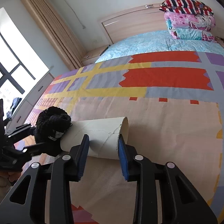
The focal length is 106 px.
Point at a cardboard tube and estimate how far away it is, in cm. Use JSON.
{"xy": [98, 136], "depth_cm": 11.9}
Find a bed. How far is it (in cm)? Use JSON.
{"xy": [183, 129], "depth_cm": 10.3}
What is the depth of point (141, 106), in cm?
15.4
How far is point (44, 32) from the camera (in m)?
1.098
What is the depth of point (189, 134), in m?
0.095
